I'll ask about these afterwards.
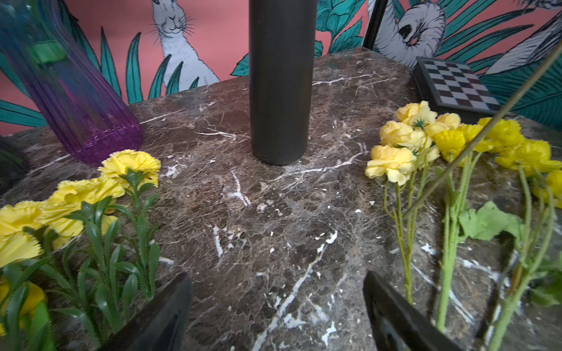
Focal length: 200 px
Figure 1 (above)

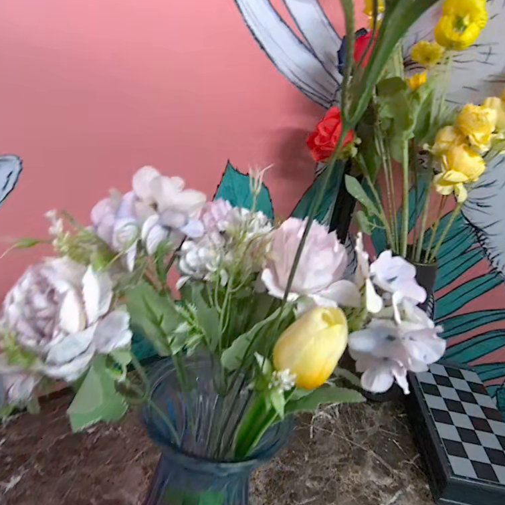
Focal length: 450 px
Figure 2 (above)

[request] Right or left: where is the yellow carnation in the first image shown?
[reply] Right
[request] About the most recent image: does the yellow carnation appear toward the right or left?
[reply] Right
